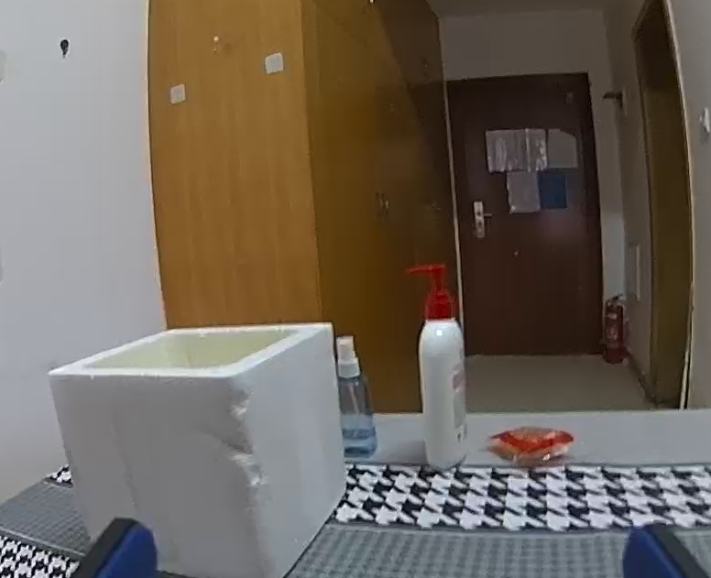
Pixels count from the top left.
Q: depth from camera for the small blue spray bottle at (355, 412)
(Unit: cm)
A: 59.5
Q: How far from the camera would you say the white pump bottle at (442, 395) is, in cm?
A: 52.5
Q: What depth would a depth sensor at the camera report for the white foam box at (203, 449), in cm?
A: 34.0
Q: Which one is less deep in the scene, the small red packet at (529, 444) or pixel (43, 41)?
A: small red packet at (529, 444)
Q: What's the distance to pixel (69, 103) from the camera position, in cm?
A: 144.6
Q: How far away from the viewer does pixel (263, 569) sit, in cm?
A: 34.5
